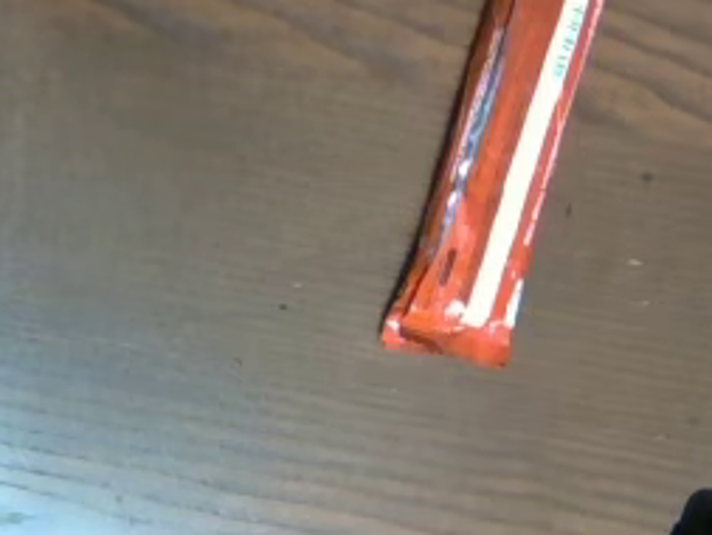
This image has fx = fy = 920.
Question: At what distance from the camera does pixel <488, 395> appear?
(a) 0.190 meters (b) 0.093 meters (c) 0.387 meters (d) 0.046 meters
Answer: c

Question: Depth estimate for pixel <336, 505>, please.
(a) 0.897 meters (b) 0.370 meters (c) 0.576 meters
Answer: b

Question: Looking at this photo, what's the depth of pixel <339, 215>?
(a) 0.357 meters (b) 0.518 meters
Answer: a

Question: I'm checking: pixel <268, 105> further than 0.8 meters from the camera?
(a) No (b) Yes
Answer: a

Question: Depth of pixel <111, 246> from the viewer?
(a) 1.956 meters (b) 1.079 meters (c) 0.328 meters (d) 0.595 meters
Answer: c

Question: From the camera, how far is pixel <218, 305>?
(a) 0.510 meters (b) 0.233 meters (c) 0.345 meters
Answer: c

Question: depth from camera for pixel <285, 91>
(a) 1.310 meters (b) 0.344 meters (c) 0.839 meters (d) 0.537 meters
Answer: b

